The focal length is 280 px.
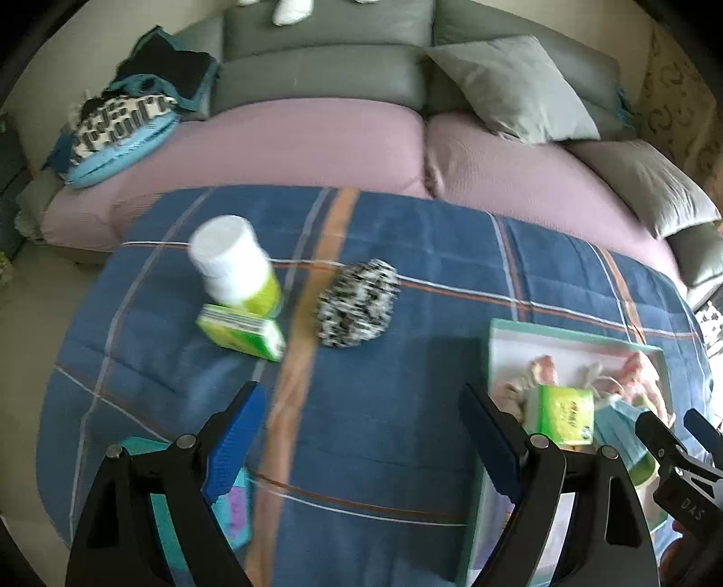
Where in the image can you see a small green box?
(241, 334)

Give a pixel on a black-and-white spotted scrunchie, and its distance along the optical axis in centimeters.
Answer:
[357,305], 22.0 centimeters

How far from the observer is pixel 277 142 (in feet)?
1.507

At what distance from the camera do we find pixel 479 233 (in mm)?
313

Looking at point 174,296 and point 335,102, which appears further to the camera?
point 335,102

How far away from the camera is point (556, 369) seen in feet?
0.705

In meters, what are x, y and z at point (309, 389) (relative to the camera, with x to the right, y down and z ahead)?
(-0.041, 0.064, 0.215)

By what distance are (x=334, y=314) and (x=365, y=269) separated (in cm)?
4.5

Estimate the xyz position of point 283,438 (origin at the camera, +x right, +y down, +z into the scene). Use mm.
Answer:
(-60, 99, 193)

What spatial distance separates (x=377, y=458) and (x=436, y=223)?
0.874 ft

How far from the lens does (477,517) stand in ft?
0.455

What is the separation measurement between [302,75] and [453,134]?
51.5 centimetres

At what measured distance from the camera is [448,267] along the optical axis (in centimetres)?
28.2

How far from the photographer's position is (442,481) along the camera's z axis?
0.175 meters

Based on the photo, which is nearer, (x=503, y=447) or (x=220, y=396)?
(x=503, y=447)

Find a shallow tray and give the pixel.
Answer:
[495,337]

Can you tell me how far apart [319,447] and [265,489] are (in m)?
0.056

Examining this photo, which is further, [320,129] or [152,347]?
[320,129]

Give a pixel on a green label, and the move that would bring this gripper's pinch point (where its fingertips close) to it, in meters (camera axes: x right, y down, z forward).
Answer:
[264,296], offset (-0.080, -0.046, 0.092)

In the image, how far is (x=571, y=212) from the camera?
368 millimetres

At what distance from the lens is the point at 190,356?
0.223 metres
